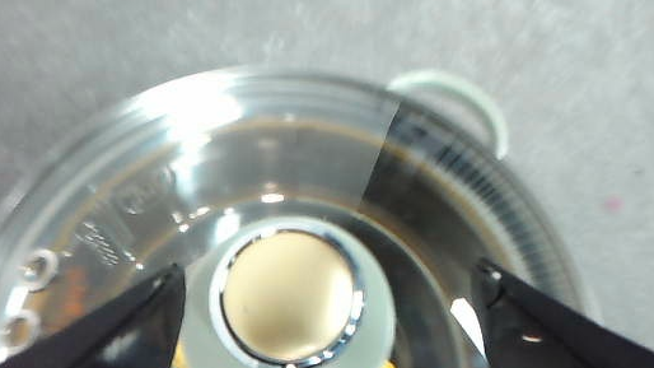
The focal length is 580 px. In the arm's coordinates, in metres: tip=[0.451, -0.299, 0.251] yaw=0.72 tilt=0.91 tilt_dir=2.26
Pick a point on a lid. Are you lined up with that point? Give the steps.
Lid: pixel (289, 259)
Going straight down, the gripper lands at: (324, 332)
Error right in the image ≈ -0.010 m
Error up in the image ≈ 0.022 m
Image right, in the arm's axes = (cos(yaw), sin(yaw)) = (cos(0.72), sin(0.72)) = (0.752, 0.659)
Image up, in the arm's axes = (-sin(yaw), cos(yaw)) = (-0.659, 0.752)
Move = error right × image right + error up × image up = -0.010 × (0.752, 0.659) + 0.022 × (-0.659, 0.752) = (-0.022, 0.010) m
Goal = tip + move = (0.451, -0.299) + (-0.022, 0.010) = (0.429, -0.289) m
Length of the move = √((-0.022)² + 0.010²) = 0.024 m
Lined up (within 0.02 m)? 0.024 ≥ 0.02, so no
